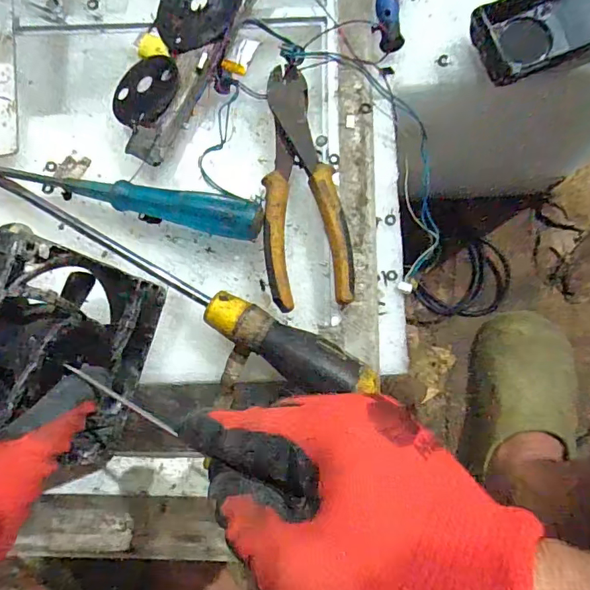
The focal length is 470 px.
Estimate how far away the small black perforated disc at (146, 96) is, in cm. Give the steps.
Opposite edges: (147, 57), (147, 126)
Real span across the line of sight ≈ 5.0 cm
Span in pixels = 126 - 57 = 69 px
Distance = focal length × real span / span in pixels = 470 × 5.0 / 69 = 34.1 cm
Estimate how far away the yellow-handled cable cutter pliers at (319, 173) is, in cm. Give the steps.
Opposite edges: (267, 86), (294, 307)
Real span across the line of sight ≈ 15.6 cm
Span in pixels = √((294 - 267)² + (307 - 86)²) = 223 px
Distance = focal length × real span / span in pixels = 470 × 15.6 / 223 = 32.9 cm
